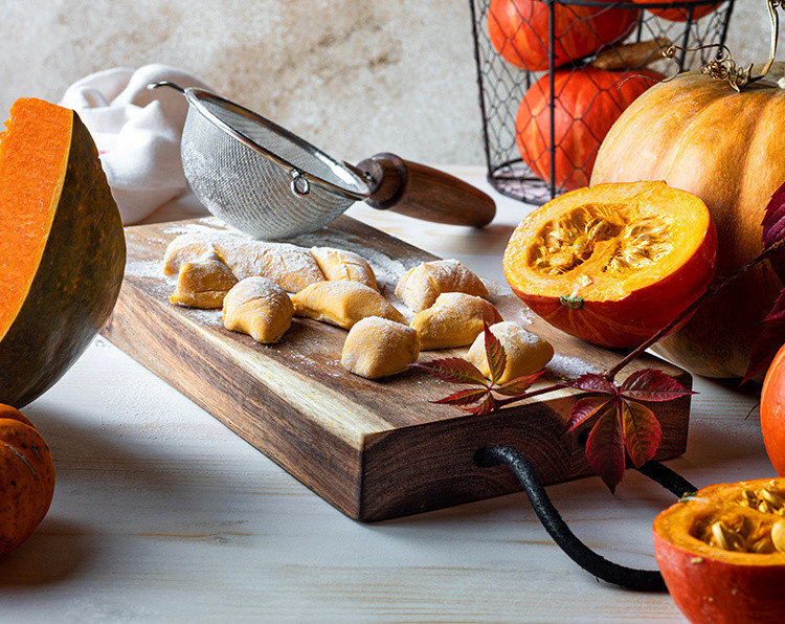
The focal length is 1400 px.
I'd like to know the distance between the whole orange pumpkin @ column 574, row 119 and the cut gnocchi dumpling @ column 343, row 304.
about 38.9 cm
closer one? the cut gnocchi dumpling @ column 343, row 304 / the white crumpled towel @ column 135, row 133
the cut gnocchi dumpling
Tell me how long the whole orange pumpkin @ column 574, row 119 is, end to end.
about 12.4 cm
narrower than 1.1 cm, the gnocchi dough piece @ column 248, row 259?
no
